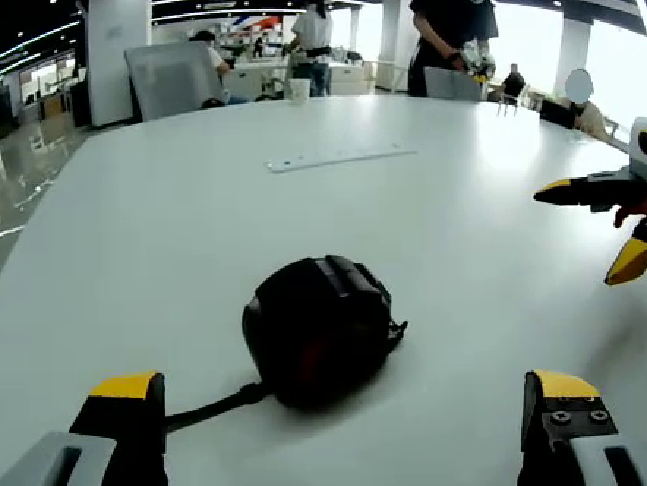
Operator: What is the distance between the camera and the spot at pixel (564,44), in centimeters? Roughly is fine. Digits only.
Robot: 308
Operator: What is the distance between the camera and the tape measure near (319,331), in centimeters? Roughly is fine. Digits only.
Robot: 14
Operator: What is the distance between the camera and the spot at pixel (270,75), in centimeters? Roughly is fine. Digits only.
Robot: 274
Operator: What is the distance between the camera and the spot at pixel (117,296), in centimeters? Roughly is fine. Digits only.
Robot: 25
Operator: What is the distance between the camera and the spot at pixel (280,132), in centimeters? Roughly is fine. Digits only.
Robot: 66
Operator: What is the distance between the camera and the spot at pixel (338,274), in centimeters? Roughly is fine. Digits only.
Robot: 16
